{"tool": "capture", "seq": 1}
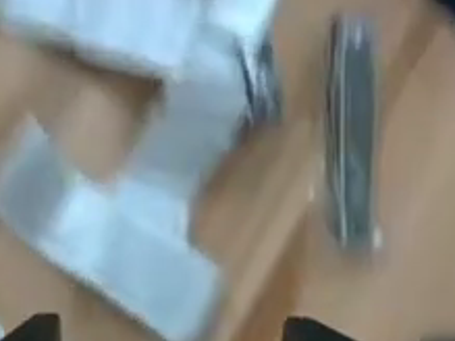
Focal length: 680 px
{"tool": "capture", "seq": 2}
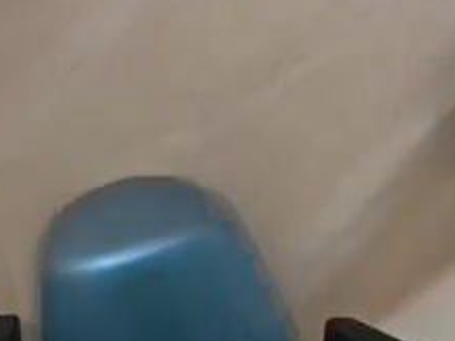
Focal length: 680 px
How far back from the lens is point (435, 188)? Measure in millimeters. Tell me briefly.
It's 125 millimeters away.
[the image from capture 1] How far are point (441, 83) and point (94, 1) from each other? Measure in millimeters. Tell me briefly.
Best guess: 149 millimeters.
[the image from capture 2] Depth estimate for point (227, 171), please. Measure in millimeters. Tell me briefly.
Estimated at 110 millimeters.
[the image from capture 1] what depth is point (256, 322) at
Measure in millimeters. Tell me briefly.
About 232 millimeters.
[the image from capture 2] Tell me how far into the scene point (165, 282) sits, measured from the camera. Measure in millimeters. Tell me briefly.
93 millimeters, roughly.
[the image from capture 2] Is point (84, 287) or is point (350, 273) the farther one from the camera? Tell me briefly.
Point (350, 273) is further.
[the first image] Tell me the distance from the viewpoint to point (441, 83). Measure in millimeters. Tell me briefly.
It's roughly 288 millimeters from the lens.
